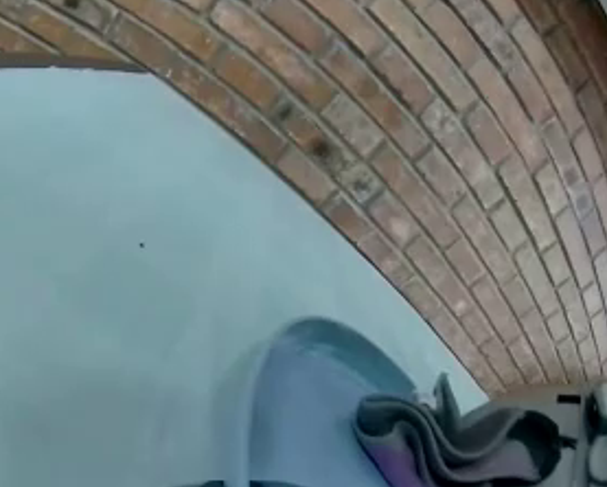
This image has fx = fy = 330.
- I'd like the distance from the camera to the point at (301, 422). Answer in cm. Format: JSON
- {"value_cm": 14.4}
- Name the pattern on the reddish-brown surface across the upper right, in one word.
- Brick
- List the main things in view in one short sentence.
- There is a brick-patterned surface, a pale blue-white surface, a rounded pale blue object, and a crumpled grey and purple cloth.
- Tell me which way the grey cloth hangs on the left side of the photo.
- The grey cloth is at the lower right.
